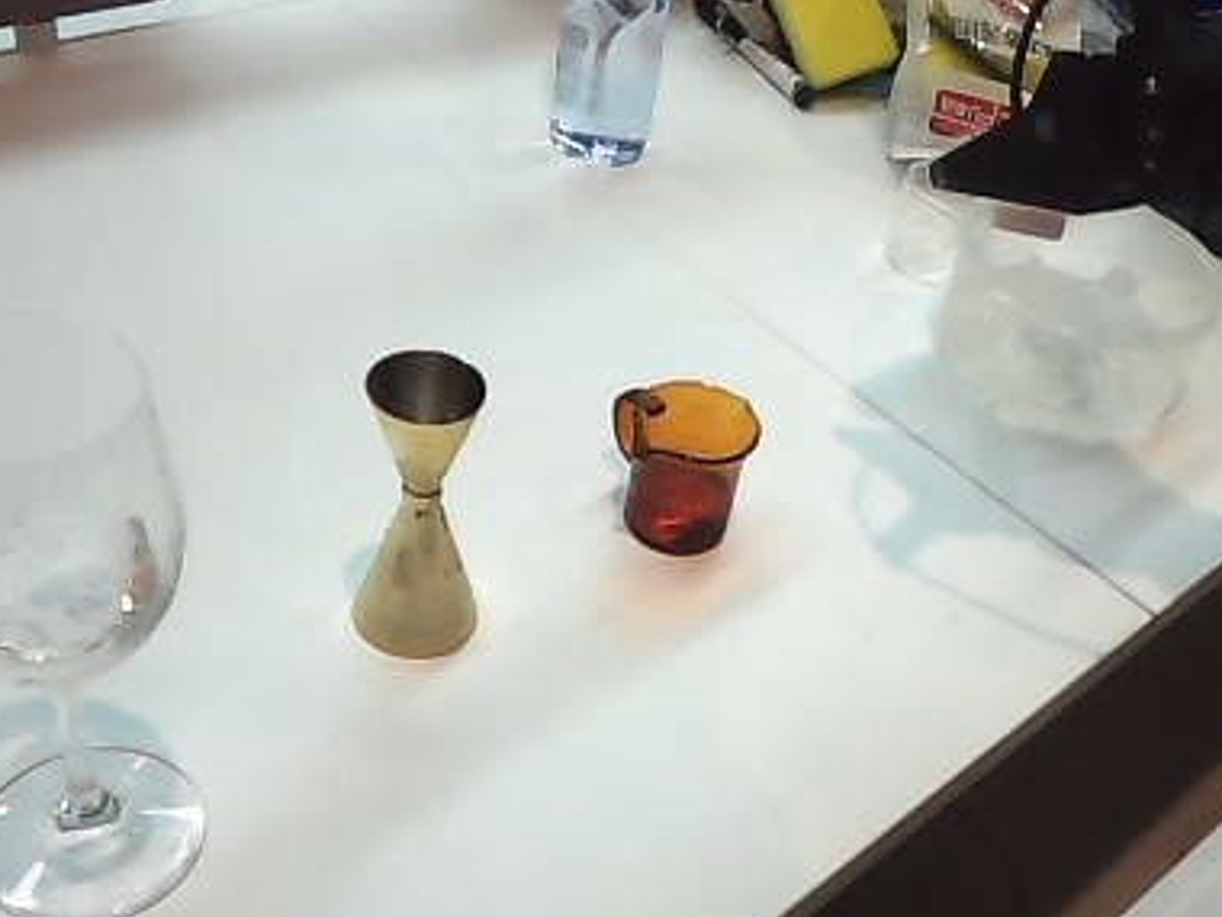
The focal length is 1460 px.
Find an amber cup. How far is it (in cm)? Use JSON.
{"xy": [683, 432], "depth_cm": 66.9}
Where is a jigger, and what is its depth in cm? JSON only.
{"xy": [413, 609], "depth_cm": 58.9}
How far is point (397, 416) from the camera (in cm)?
52.3
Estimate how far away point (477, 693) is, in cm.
59.6
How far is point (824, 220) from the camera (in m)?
0.925
